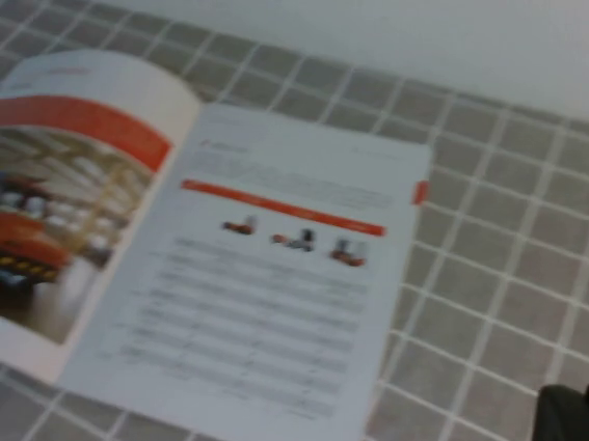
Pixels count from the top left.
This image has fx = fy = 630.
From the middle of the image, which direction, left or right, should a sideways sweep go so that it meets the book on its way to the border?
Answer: left
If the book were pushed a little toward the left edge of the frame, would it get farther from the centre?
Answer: yes
